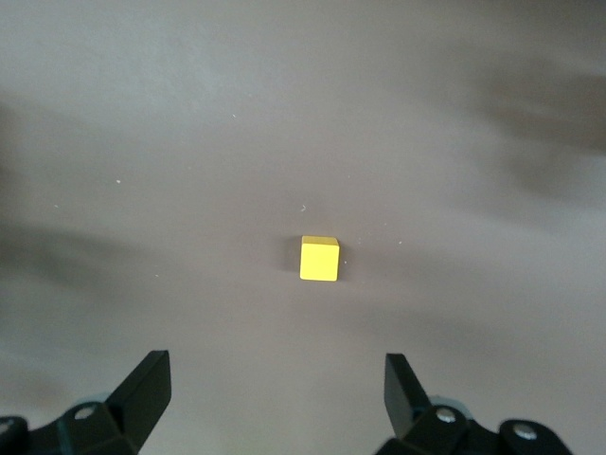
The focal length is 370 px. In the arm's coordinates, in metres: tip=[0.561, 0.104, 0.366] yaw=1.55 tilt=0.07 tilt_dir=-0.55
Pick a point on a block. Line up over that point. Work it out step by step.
Block: at (319, 259)
Where the gripper would land: (304, 225)
Gap right in the picture ≈ 0.021 m
Gap up in the picture ≈ -0.038 m
Picture right, in the arm's axes = (cos(yaw), sin(yaw)) = (cos(1.55), sin(1.55)) = (0.021, 1.000)
Picture up, in the arm's axes = (-sin(yaw), cos(yaw)) = (-1.000, 0.021)
Move = gap right × picture right + gap up × picture up = 0.021 × (0.021, 1.000) + (-0.038) × (-1.000, 0.021) = (0.038, 0.020) m
Target = tip + move = (0.561, 0.104) + (0.038, 0.020) = (0.599, 0.124) m
Length of the move = √(0.038² + 0.020²) = 0.043 m
Lined up before moving (within 0.02 m)? 0.043 ≥ 0.02, so no
